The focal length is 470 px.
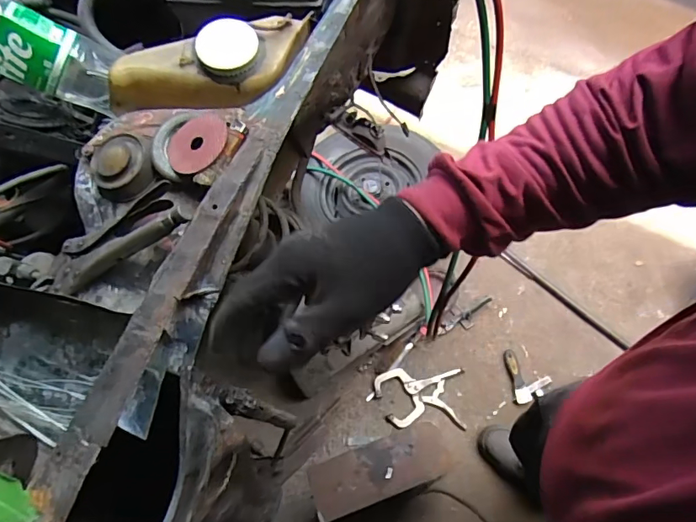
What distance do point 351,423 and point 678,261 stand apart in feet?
3.87

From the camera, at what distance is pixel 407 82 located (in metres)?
1.07

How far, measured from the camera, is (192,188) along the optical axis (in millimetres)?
508

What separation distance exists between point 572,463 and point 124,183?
532 millimetres

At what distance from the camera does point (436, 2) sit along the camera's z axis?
769 millimetres

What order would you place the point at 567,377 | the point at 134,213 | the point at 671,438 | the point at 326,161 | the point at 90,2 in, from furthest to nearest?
the point at 326,161, the point at 567,377, the point at 90,2, the point at 134,213, the point at 671,438

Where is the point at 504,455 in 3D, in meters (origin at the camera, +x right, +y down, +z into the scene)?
(0.425, 0.524, 1.241)

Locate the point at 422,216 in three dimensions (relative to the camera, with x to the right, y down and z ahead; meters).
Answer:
(0.054, -0.032, 0.335)

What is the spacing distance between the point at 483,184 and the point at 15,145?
67.7cm

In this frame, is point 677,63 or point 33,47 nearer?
point 677,63

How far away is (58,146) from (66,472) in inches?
19.47

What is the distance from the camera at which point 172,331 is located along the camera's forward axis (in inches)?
19.38

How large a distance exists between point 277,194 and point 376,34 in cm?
44.5

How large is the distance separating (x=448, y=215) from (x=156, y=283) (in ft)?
0.91

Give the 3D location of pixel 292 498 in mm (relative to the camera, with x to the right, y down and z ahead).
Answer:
(-148, 653, 1316)

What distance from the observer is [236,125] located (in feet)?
1.67

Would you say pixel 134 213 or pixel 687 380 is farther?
pixel 134 213

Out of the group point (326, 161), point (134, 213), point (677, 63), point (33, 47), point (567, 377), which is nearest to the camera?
point (677, 63)

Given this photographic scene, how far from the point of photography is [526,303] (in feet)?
4.77

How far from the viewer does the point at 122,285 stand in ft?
1.71

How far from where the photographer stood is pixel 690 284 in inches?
56.41

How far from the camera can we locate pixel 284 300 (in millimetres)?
342

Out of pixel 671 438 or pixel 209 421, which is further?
pixel 209 421
